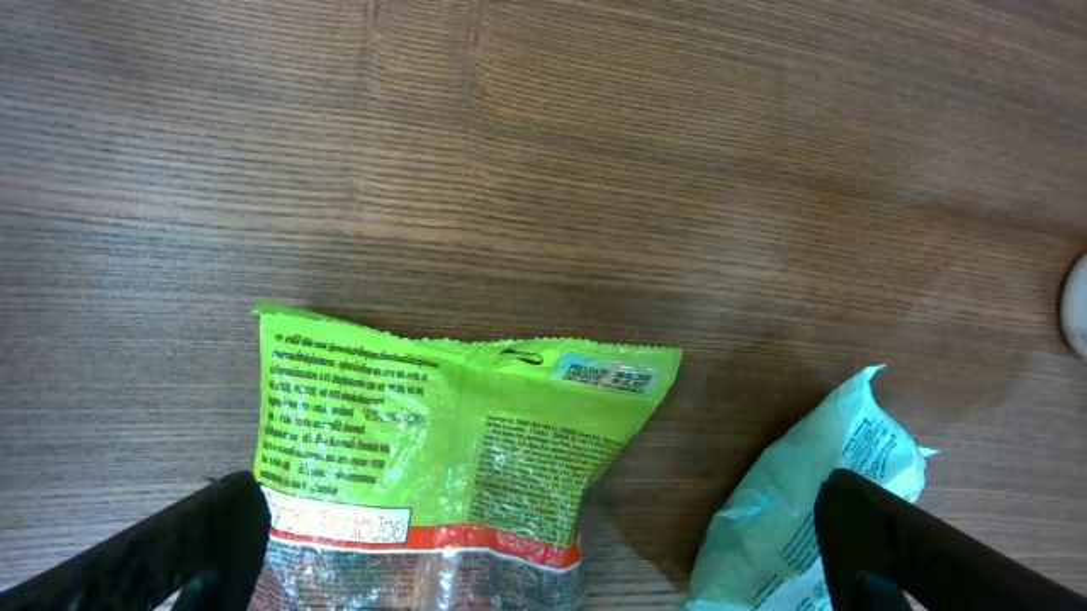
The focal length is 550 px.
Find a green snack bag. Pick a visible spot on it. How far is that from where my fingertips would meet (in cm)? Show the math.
Where the fingertips would meet: at (539, 501), depth: about 9.5 cm
Green snack bag: at (439, 442), depth: about 17.9 cm
Forward = object depth - fingertip depth = 17.9 - 9.5 = 8.4 cm
Right of the fingertips: about -3.4 cm
Down from the fingertips: about 1.0 cm
Straight-line distance = sqrt(forward^2 + right^2 + down^2) = sqrt(8.4^2 + (-3.4)^2 + 1.0^2) = 9.1 cm
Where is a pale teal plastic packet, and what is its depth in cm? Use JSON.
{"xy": [756, 567], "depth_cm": 21.3}
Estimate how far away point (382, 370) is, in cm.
17.5
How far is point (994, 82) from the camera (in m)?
0.269
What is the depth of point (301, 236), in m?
0.194
